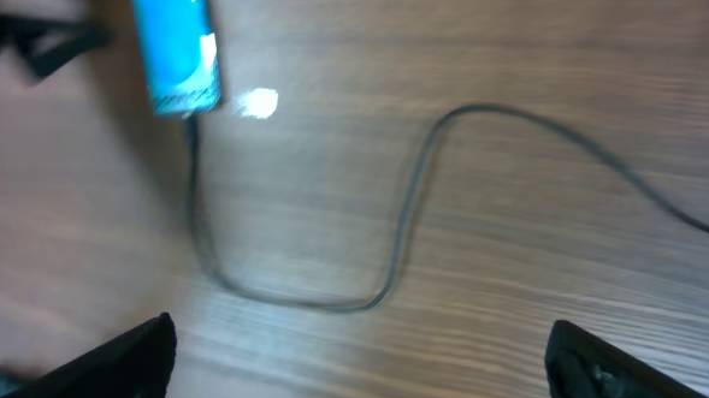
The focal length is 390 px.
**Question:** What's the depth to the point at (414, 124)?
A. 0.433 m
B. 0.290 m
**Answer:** B

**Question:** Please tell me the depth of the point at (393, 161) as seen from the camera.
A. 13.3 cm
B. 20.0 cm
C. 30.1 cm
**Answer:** C

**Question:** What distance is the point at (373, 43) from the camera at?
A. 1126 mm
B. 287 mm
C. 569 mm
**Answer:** B

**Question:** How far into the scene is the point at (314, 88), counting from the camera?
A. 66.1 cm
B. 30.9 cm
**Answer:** B

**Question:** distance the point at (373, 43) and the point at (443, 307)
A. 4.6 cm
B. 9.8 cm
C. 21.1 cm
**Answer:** C

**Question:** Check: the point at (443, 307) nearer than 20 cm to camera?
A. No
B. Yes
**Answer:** A

